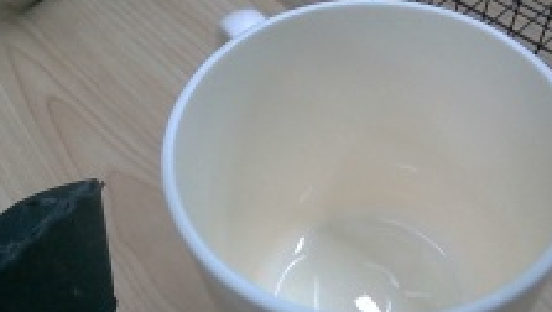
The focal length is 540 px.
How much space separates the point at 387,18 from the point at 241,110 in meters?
0.042

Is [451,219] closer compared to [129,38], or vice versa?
[451,219]

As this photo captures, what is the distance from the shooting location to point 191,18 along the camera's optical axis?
0.281 m

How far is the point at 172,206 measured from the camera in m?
0.098

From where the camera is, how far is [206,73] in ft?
0.387

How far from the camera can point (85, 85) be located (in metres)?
0.259

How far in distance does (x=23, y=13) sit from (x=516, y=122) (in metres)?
0.272

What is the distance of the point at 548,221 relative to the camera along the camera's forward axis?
0.104 m

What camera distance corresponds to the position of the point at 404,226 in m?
0.183

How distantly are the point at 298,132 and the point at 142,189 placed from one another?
91 mm

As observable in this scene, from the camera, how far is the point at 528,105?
11.1 centimetres

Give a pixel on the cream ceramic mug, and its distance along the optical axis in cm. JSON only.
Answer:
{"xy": [377, 211], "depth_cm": 18.1}

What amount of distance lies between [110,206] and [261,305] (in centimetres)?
14.4

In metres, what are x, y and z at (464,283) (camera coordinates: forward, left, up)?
(0.166, -0.060, -0.041)

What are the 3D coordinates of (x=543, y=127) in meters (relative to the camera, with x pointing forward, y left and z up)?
(0.107, -0.056, 0.006)

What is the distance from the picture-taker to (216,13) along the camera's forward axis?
0.281 m

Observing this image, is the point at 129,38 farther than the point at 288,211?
Yes

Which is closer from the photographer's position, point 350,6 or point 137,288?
point 350,6
